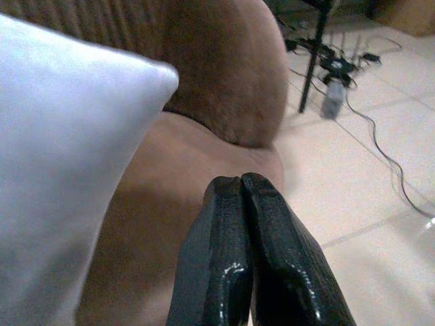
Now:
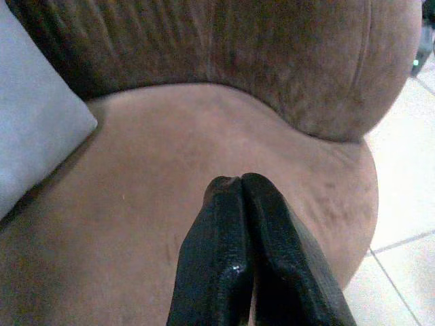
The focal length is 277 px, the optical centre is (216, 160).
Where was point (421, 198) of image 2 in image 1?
[339, 208]
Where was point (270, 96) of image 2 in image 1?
[202, 116]
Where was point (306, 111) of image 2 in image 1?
[228, 125]
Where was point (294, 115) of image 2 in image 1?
[220, 129]
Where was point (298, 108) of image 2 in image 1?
[222, 123]
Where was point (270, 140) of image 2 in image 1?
[203, 147]
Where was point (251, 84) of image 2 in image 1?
[189, 108]
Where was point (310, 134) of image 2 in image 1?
[233, 142]
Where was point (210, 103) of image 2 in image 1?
[159, 123]
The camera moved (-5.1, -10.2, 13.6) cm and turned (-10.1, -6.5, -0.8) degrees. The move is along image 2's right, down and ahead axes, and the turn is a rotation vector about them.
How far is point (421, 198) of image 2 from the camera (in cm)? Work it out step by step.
Match in image 1: (339, 208)
Lens distortion: small
Without the rotation = (339, 208) rotated by (10.1, 6.5, 0.8) degrees = (376, 162)
Disparity in x = 376 - 421 = -45 px
Pixels from centre = 376 - 216 = 160 px
Depth = (focal length * move right - pixels from centre * move ahead) / disparity = (277 * (-5.1) - 160 * 13.6) / (-45) = (-1412.7 - 2176) / (-45) = -3588.7 / (-45) = 79.7 cm
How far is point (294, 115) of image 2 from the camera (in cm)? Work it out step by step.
Match in image 1: (220, 129)
Lens distortion: small
Without the rotation = (220, 129) rotated by (10.1, 6.5, 0.8) degrees = (253, 78)
Disparity in x = 253 - 294 = -41 px
Pixels from centre = 253 - 216 = 37 px
Depth = (focal length * move right - pixels from centre * move ahead) / disparity = (277 * (-5.1) - 37 * 13.6) / (-41) = (-1412.7 - 503.2) / (-41) = -1915.9 / (-41) = 46.7 cm
